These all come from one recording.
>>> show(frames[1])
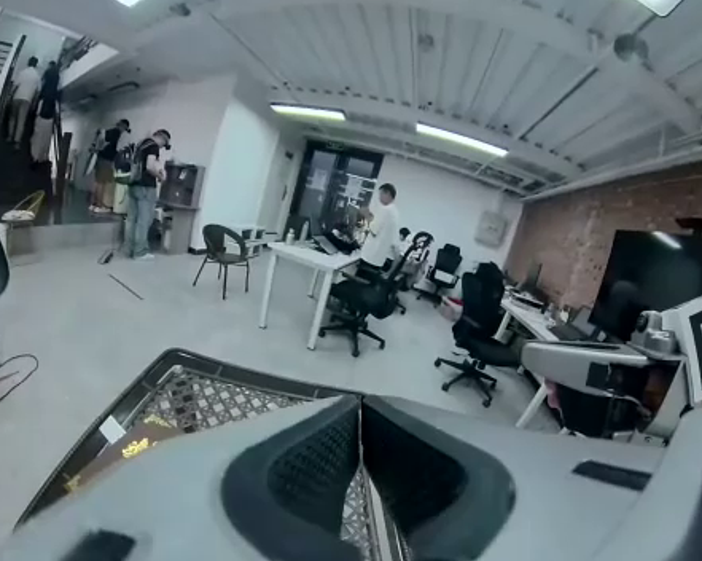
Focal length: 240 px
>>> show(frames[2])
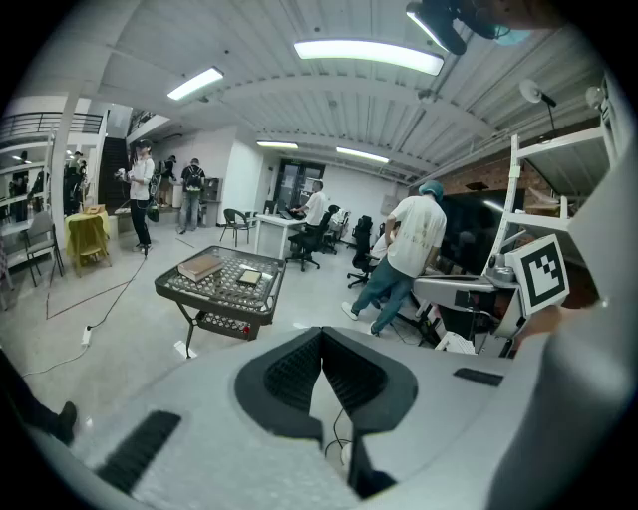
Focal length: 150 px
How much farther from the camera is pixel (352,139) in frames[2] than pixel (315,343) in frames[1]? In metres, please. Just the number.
1.02
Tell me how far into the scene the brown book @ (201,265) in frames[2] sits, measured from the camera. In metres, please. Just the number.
0.70
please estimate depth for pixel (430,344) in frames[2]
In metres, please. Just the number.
1.37
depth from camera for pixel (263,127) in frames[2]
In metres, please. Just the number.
3.18
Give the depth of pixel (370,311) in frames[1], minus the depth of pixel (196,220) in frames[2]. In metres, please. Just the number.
-0.95
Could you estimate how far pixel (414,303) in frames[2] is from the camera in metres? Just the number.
2.33
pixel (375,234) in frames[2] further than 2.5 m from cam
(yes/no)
yes
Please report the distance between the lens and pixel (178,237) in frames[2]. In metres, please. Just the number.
2.48
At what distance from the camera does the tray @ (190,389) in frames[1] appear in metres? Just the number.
0.51
